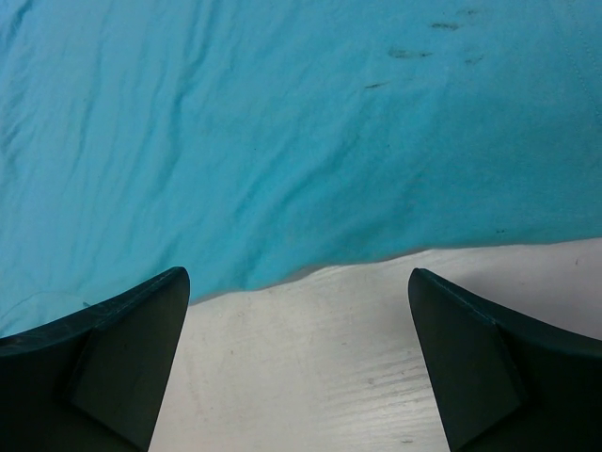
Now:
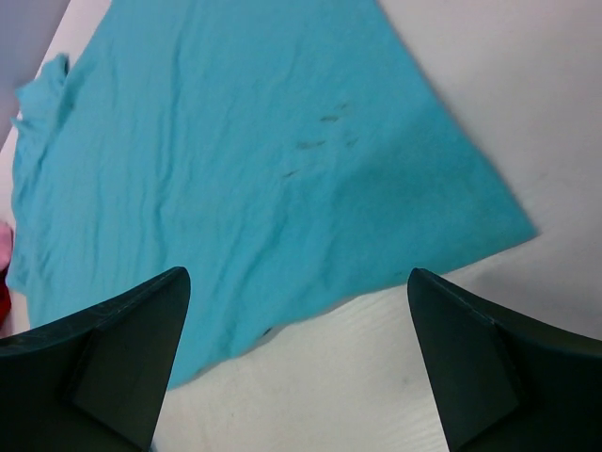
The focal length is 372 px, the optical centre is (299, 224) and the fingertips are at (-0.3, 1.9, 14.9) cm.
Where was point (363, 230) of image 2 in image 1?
[461, 171]
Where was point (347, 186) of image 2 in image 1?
[453, 114]
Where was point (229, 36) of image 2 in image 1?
out of view
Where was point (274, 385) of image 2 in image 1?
[292, 328]
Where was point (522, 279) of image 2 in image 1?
out of view
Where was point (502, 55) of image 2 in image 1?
out of view
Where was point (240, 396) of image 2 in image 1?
[246, 334]
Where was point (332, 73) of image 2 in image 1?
out of view
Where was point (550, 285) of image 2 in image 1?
out of view
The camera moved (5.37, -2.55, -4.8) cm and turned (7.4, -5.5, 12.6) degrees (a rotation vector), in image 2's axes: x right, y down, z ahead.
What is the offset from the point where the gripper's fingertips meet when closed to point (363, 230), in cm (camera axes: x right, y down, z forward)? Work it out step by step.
Same point in image 1: (461, 171)
Lens distortion: small
Corrected for the turn = (461, 171) rotated by (-7.4, 5.5, -12.6) degrees = (491, 179)
Disparity in x = 491 - 363 = 128 px
Pixels from centre = 491 - 299 = 192 px
Depth = (focal length × move right - pixels from centre × move ahead) / disparity = (372 × 5.37 - 192 × (-4.8)) / 128 = (1997.64 - (-921.6)) / 128 = 2919.24 / 128 = 22.8 cm
Right of the camera = (x - centre x) × depth / focal length = (363 - 299) × 22.8 / 372 = 3.9 cm
Down from the camera = (y - centre y) × depth / focal length = (230 - 224) × 22.8 / 372 = 0.4 cm
Offset = (right, down, depth) - fingertips = (3.9, 0.4, 22.8) - (-0.3, 1.9, 14.9) = (4.2, -1.5, 7.9) cm
Would closing now pinch that exact spot? no
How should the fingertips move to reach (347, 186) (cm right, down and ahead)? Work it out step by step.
Same point in image 1: (453, 114)
Lens distortion: small
Corrected for the turn = (453, 114) rotated by (-7.4, 5.5, -12.6) degrees = (467, 126)
Disparity in x = 467 - 347 = 120 px
Pixels from centre = 467 - 299 = 168 px
Depth = (focal length × move right - pixels from centre × move ahead) / disparity = (372 × 5.37 - 168 × (-4.8)) / 120 = (1997.64 - (-806.4)) / 120 = 2804.04 / 120 = 23.4 cm
Right of the camera = (x - centre x) × depth / focal length = (347 - 299) × 23.4 / 372 = 3.0 cm
Down from the camera = (y - centre y) × depth / focal length = (186 - 224) × 23.4 / 372 = -2.4 cm
Offset = (right, down, depth) - fingertips = (3.0, -2.4, 23.4) - (-0.3, 1.9, 14.9) = (3.3, -4.3, 8.5) cm
Would closing now pinch that exact spot? no
